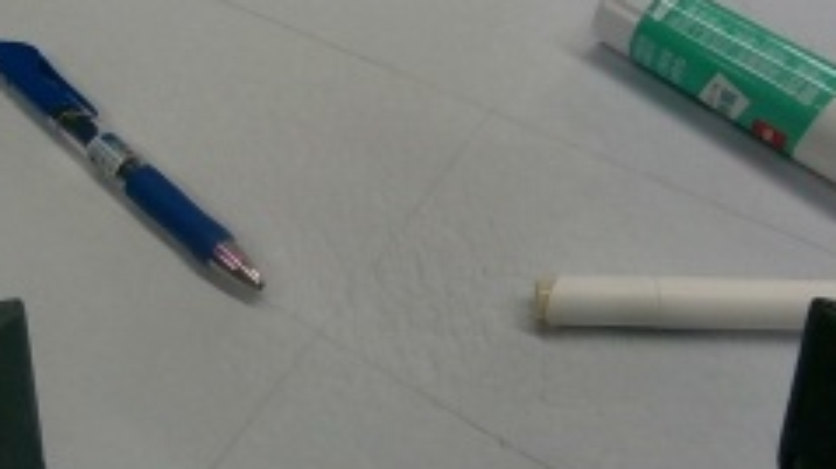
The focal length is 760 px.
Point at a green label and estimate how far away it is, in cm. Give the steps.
Position in the image: (757, 78)
Edges: (641, 20), (817, 112)
Span in pixels = sqrt((817 - 641)^2 + (112 - 20)^2) = 199 px
Physical span: about 5.5 cm
Depth = focal length * physical span / span in pixels = 760 * 5.5 / 199 = 21.0 cm
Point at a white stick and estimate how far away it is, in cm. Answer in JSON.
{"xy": [578, 302], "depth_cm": 19.0}
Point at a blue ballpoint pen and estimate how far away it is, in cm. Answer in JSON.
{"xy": [22, 68], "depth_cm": 25.7}
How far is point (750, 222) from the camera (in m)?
0.21
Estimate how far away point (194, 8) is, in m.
0.28
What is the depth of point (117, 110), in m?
0.25
